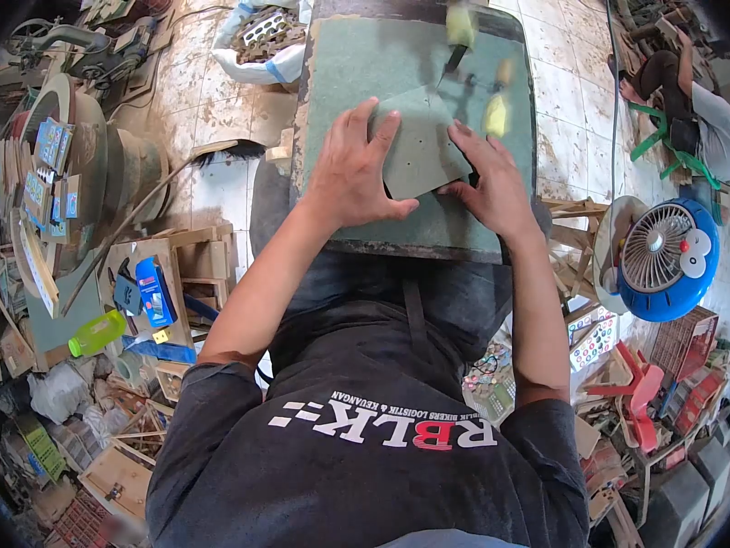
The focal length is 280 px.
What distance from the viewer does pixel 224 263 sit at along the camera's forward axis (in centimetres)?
93.4

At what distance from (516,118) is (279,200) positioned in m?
0.415

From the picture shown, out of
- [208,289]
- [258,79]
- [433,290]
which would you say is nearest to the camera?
[433,290]

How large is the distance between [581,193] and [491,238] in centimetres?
103.1

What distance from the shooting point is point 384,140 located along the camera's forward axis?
0.313m

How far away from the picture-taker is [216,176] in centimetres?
102.5

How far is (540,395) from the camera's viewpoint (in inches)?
11.89

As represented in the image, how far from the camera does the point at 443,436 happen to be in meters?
0.239

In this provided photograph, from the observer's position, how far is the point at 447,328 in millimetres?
455

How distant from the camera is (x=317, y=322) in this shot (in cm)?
42.5

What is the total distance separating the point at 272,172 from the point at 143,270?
1.665 ft

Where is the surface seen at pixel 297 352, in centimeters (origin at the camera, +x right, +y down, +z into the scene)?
(-10.4, 12.1, 41.8)

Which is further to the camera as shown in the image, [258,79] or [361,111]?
[258,79]

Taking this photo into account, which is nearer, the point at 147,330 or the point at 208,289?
the point at 147,330

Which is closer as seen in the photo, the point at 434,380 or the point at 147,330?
the point at 434,380

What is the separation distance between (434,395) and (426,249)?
0.199m

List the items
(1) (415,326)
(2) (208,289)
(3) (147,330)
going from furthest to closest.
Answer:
(2) (208,289) → (3) (147,330) → (1) (415,326)

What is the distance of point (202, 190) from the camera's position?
104.3 cm

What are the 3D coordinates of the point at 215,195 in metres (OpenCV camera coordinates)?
(-0.638, -0.337, 1.050)

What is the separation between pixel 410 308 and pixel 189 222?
112.4 cm

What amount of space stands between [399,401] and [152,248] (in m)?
0.717

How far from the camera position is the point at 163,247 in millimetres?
595

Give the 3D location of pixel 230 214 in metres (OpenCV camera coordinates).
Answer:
(-0.565, -0.250, 1.068)
